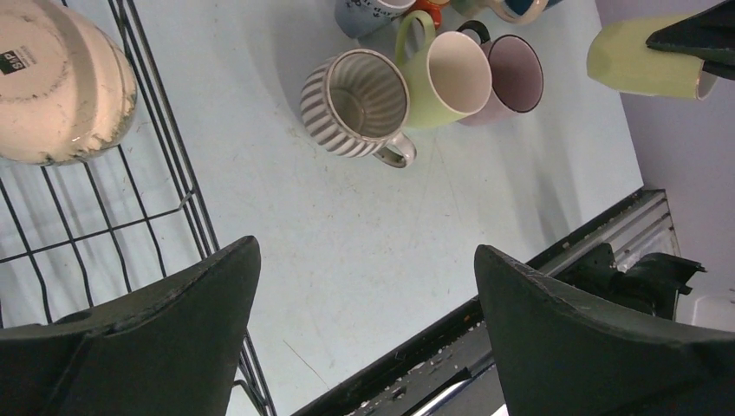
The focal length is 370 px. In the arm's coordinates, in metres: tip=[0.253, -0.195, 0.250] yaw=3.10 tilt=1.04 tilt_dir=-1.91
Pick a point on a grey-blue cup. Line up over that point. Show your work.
Grey-blue cup: at (363, 16)
Spot straight below the gripper: (256, 246)
Gap right in the picture ≈ 0.088 m
Gap up in the picture ≈ 0.228 m
Picture right, in the arm's axes = (cos(yaw), sin(yaw)) = (cos(3.10), sin(3.10)) = (-0.999, 0.042)
Picture up, in the arm's axes = (-sin(yaw), cos(yaw)) = (-0.042, -0.999)
Move = gap right × picture right + gap up × picture up = 0.088 × (-0.999, 0.042) + 0.228 × (-0.042, -0.999) = (-0.097, -0.224) m
Goal = tip + move = (0.253, -0.195) + (-0.097, -0.224) = (0.156, -0.419) m
Distance to move = √((-0.097)² + (-0.224)²) = 0.244 m
Lined up to begin with (within 0.02 m)? 0.244 ≥ 0.02, so no
